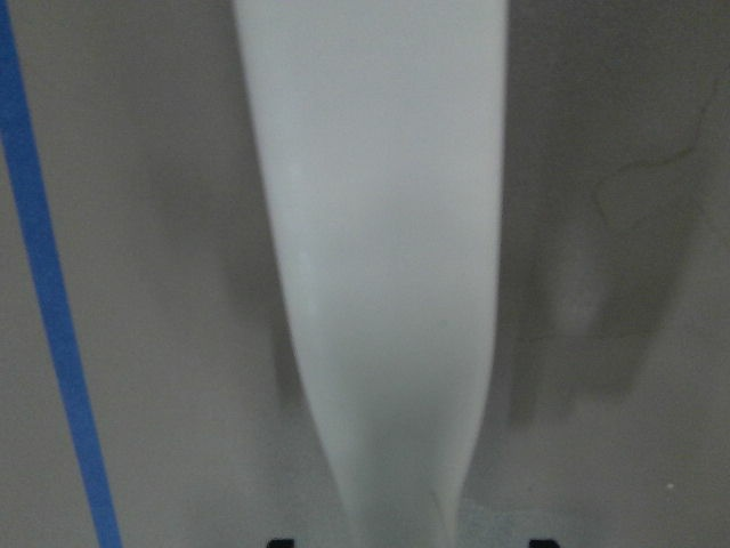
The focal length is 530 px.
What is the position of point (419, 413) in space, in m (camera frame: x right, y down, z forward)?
(0.015, 0.041, 0.152)

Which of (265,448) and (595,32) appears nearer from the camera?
(595,32)

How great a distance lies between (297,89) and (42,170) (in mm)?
78

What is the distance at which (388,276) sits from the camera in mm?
140

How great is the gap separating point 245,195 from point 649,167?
10.3 cm

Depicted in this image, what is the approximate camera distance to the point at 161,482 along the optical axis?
0.194m

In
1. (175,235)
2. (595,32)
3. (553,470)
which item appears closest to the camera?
(595,32)

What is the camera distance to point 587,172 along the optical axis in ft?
0.428

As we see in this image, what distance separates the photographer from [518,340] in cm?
15.3

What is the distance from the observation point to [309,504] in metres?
0.190

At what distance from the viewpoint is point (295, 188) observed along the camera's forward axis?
0.447 feet

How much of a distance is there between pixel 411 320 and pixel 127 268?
0.281 ft

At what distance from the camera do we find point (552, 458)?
0.557 feet

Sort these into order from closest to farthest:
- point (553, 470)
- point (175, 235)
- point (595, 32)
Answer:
point (595, 32) < point (175, 235) < point (553, 470)

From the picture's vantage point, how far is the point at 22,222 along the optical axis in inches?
6.07

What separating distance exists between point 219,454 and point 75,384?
0.054m

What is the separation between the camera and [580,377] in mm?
156

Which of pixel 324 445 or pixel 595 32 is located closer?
pixel 595 32

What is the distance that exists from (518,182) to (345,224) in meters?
0.045

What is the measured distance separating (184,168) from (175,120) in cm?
1.3

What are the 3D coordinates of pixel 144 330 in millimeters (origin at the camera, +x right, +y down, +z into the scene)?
(-70, 18, 166)

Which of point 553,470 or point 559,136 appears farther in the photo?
point 553,470

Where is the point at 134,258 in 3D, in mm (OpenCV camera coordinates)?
(-68, -4, 155)
